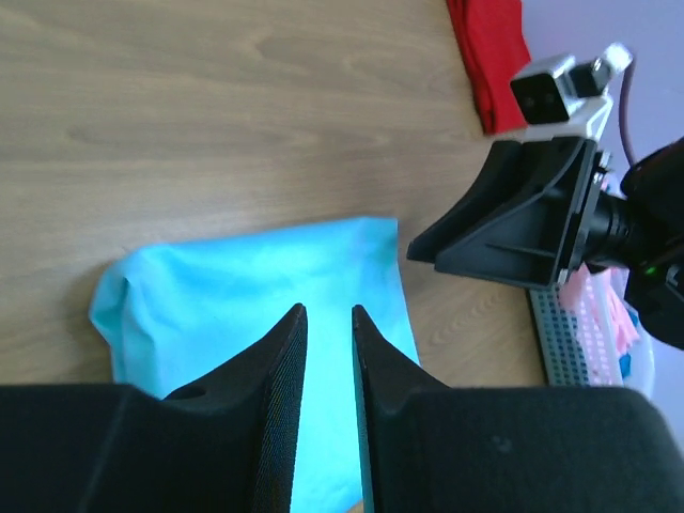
Operator: whether the point at [53, 338] is farther from the viewer than the point at [597, 74]
Answer yes or no.
Robot: no
Operator: Next: the point at [368, 370] or the point at [533, 273], which is closer to the camera?
Robot: the point at [368, 370]
Operator: Give me the depth of the point at [553, 196].
Robot: 262mm
Operator: From this vantage point, how far off is the point at [628, 367]?
Robot: 678mm
Operator: From where this photo was taken, how far away is the point at [428, 144]?
Robot: 471mm
